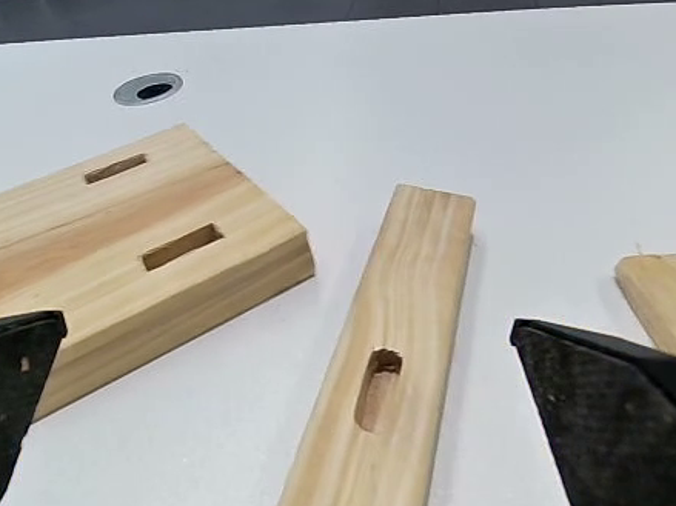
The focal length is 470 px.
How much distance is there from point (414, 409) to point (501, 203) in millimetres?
135

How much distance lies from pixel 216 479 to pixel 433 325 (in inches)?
3.48

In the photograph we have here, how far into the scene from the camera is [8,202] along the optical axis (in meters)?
0.227

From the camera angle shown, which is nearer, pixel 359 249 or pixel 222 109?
pixel 359 249

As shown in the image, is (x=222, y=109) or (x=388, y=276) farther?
(x=222, y=109)

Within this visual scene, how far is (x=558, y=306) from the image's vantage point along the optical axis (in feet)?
0.613

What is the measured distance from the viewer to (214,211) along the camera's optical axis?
0.688 feet

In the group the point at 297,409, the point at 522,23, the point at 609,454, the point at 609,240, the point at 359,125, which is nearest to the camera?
the point at 609,454

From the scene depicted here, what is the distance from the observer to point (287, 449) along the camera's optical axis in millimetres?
150

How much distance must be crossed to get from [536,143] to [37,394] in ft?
0.882

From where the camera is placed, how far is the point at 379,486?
0.396 ft

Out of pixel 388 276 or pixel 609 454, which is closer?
pixel 609 454

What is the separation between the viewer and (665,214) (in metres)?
0.224

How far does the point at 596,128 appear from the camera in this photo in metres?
0.283

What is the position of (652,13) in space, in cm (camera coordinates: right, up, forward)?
(23.9, 18.2, 40.1)

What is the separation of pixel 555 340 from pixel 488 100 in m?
0.266

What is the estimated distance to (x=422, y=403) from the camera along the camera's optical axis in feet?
0.457

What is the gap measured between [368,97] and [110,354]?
0.812 feet

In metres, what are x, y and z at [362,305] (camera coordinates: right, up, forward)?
(0.009, -0.019, 0.169)

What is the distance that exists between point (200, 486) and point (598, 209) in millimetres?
206

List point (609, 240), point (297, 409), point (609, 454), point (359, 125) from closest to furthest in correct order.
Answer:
point (609, 454)
point (297, 409)
point (609, 240)
point (359, 125)

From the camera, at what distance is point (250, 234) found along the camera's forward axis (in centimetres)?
19.5

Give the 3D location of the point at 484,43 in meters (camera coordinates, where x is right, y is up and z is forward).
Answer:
(0.110, 0.158, 0.386)
